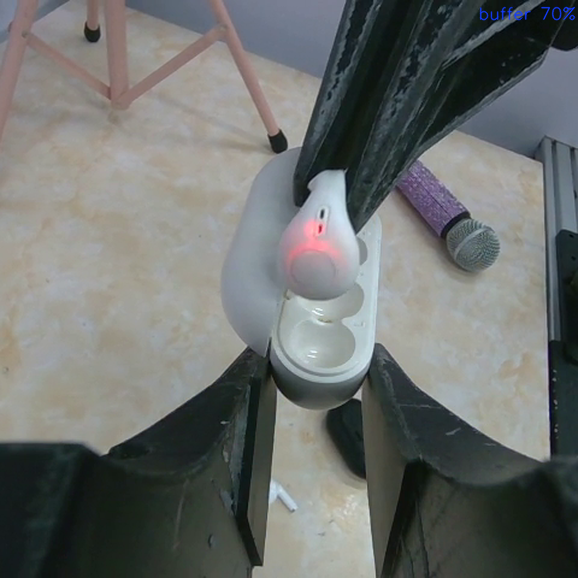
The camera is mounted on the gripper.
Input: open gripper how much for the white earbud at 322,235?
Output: 1.4 centimeters
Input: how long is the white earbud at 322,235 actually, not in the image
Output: 2.4 centimeters
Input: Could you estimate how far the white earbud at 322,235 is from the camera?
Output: 9.8 centimeters
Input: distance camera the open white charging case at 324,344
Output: 11.9 centimeters
